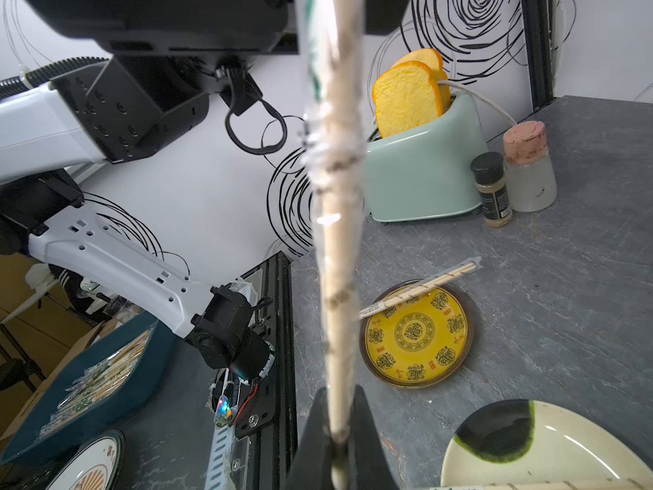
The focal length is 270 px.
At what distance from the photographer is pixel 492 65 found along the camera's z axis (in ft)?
1.928

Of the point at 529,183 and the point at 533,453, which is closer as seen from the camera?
the point at 533,453

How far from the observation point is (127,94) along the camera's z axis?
17.6cm

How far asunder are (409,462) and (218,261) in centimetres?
60.7

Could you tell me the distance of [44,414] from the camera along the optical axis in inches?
26.14

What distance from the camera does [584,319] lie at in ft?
0.900

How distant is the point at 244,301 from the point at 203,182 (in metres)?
0.337

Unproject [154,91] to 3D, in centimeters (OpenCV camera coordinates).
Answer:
(-10.8, -9.0, 17.6)

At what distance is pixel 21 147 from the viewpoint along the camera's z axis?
23.9 cm

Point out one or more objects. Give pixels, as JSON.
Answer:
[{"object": "packaging", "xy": [328, 161]}]

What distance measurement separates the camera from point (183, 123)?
0.217 metres

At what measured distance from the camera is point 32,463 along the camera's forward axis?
0.578 metres

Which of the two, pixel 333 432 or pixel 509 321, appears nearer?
pixel 333 432

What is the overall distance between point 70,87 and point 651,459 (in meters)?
0.482

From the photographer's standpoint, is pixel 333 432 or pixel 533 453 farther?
pixel 533 453

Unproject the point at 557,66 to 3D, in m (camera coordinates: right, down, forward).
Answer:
(0.510, -0.367, 0.578)

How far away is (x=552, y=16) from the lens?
0.541m

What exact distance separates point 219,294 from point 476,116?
460 mm
